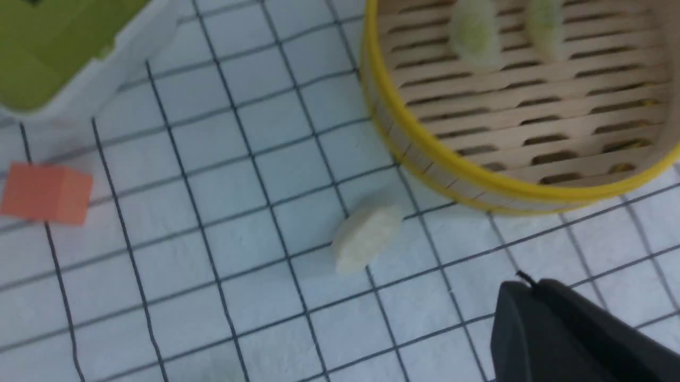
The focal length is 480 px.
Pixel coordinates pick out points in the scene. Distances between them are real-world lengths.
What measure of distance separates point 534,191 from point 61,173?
29.3 centimetres

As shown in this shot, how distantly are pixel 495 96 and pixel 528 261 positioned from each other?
0.119 m

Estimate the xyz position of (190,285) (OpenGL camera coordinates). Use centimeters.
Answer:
(-10.4, -6.0, -32.7)

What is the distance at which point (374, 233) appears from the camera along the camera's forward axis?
0.339 meters

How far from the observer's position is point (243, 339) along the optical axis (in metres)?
0.320

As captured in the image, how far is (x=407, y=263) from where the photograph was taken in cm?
33.6

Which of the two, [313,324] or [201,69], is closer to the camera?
[313,324]

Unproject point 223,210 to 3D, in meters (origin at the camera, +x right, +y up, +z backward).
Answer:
(-0.085, -0.010, -0.341)

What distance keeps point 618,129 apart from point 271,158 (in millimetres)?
249

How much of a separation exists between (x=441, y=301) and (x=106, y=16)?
28.1 cm

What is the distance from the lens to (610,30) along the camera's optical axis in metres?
0.358

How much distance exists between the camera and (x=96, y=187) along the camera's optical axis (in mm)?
342

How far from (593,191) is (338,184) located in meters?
0.164

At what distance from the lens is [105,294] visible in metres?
0.324

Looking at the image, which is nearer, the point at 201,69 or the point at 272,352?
the point at 272,352

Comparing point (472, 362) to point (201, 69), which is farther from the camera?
point (201, 69)

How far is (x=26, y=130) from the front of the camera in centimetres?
35.0

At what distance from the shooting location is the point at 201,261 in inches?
13.04

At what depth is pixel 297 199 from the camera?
0.344 meters

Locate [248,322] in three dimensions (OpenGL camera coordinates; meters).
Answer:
(-0.064, -0.085, -0.322)

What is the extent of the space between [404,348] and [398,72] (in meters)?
0.193
